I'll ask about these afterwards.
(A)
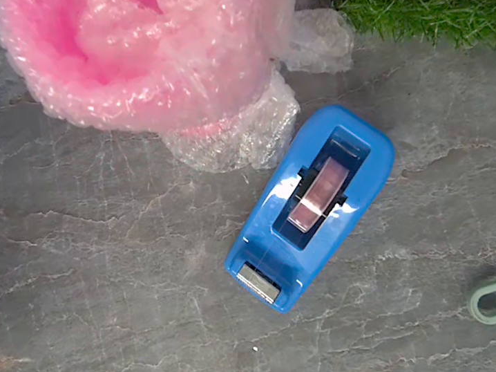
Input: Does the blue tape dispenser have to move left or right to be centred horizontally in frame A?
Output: left
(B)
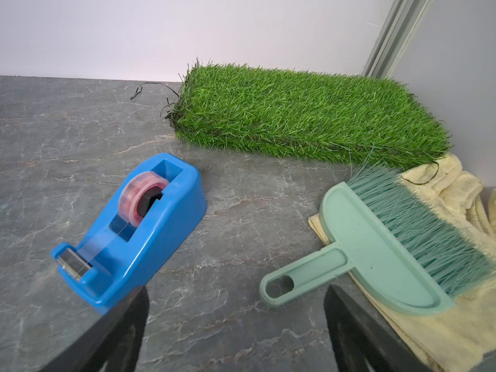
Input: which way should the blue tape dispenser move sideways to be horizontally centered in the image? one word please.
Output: right
